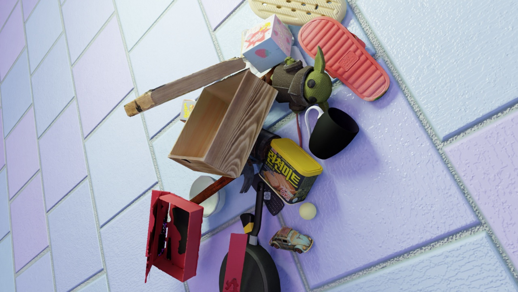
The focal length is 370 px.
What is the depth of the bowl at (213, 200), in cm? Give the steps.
Edges: (195, 179), (219, 211)
True size ≈ 11.2 cm
Size in pixels = √((219 - 195)² + (211 - 179)²) = 40 px
Depth = focal length · true size / size in pixels = 370 · 11.2 / 40 = 103.6 cm
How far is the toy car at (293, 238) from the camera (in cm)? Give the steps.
Edges: (274, 234), (309, 249)
True size ≈ 9.0 cm
Size in pixels = √((309 - 274)² + (249 - 234)²) = 38 px
Depth = focal length · true size / size in pixels = 370 · 9.0 / 38 = 87.6 cm
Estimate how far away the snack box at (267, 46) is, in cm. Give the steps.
Edges: (245, 58), (289, 29)
True size ≈ 13.0 cm
Size in pixels = √((289 - 245)² + (58 - 29)²) = 53 px
Depth = focal length · true size / size in pixels = 370 · 13.0 / 53 = 90.8 cm
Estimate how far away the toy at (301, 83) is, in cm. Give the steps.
Edges: (319, 46), (319, 106)
True size ≈ 14.0 cm
Size in pixels = 106 - 46 = 60 px
Depth = focal length · true size / size in pixels = 370 · 14.0 / 60 = 86.3 cm
